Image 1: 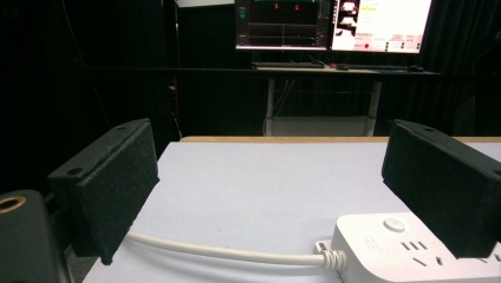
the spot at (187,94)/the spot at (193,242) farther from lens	the spot at (187,94)
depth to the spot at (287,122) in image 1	199 cm
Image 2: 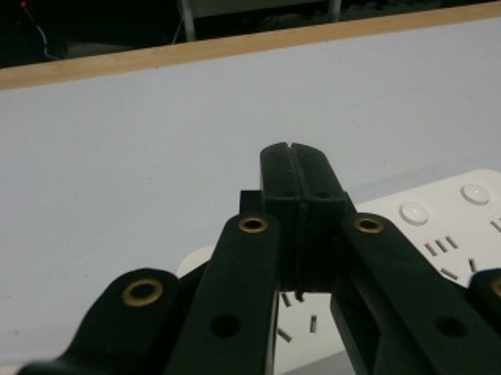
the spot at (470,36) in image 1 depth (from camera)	227 cm
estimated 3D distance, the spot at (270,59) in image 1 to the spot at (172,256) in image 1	187 cm
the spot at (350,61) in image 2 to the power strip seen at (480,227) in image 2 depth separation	21 cm
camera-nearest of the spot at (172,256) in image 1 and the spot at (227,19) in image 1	the spot at (172,256) in image 1
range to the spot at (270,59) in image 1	193 cm
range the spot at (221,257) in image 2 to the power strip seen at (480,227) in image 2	17 cm
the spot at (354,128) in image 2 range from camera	29 cm
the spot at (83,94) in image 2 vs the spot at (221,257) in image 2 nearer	the spot at (221,257) in image 2
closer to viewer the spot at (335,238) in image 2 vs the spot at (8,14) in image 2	the spot at (335,238) in image 2
